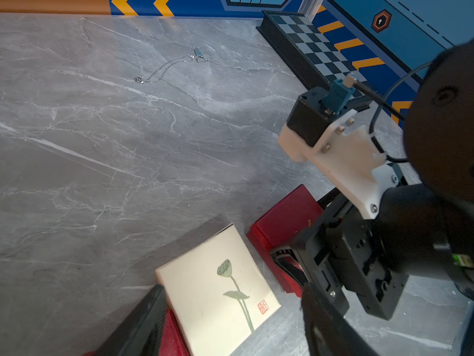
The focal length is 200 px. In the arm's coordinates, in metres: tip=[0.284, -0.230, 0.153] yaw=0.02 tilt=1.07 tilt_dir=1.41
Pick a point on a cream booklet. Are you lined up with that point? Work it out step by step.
Cream booklet: at (220, 296)
Spot straight below the gripper: (198, 305)
Gap right in the picture ≈ 0.019 m
Gap up in the picture ≈ 0.006 m
Picture right, in the arm's axes = (cos(yaw), sin(yaw)) = (cos(0.02), sin(0.02)) = (1.000, 0.020)
Picture up, in the arm's axes = (-sin(yaw), cos(yaw)) = (-0.020, 1.000)
Move = gap right · picture right + gap up · picture up = 0.019 · (1.000, 0.020) + 0.006 · (-0.020, 1.000) = (0.019, 0.006) m
Goal = tip + move = (0.284, -0.230) + (0.019, 0.006) = (0.303, -0.224) m
Length of the move = √(0.019² + 0.006²) = 0.01992 m
Lined up (within 0.02 m)? 0.01992 < 0.02, so yes
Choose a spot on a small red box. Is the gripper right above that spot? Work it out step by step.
Small red box: at (282, 218)
Spot straight below the gripper: (198, 305)
Gap right in the picture ≈ 0.088 m
Gap up in the picture ≈ 0.082 m
Picture right, in the arm's axes = (cos(yaw), sin(yaw)) = (cos(0.02), sin(0.02)) = (1.000, 0.020)
Picture up, in the arm's axes = (-sin(yaw), cos(yaw)) = (-0.020, 1.000)
Move = gap right · picture right + gap up · picture up = 0.088 · (1.000, 0.020) + 0.082 · (-0.020, 1.000) = (0.086, 0.084) m
Goal = tip + move = (0.284, -0.230) + (0.086, 0.084) = (0.370, -0.146) m
Length of the move = √(0.086² + 0.084²) = 0.120 m
Lined up (within 0.02 m)? 0.120 ≥ 0.02, so no
